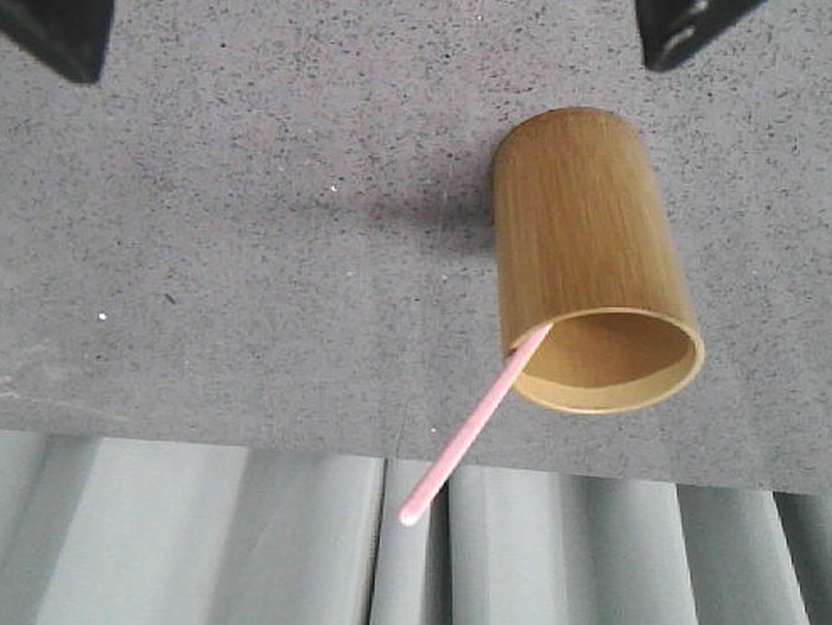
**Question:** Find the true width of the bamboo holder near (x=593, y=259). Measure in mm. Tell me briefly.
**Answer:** Measured across, the bamboo holder near (x=593, y=259) comes to 77 millimeters.

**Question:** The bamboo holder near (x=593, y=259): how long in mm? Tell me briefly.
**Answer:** Physically, the bamboo holder near (x=593, y=259) is about 148 millimeters in length.

